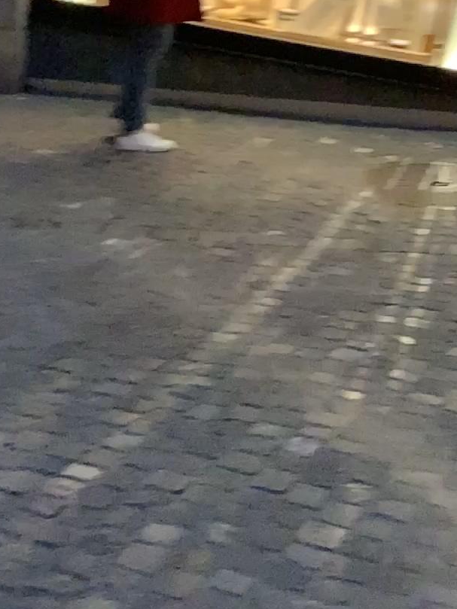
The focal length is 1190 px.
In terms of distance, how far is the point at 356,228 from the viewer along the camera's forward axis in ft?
16.3

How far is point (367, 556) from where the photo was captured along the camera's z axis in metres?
2.51

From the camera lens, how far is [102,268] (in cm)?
429

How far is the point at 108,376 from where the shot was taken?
3400 millimetres

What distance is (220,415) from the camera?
3176 mm

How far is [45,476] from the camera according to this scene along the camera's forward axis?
2.82 m

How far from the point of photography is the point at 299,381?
3402 millimetres

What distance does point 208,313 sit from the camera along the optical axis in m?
3.92
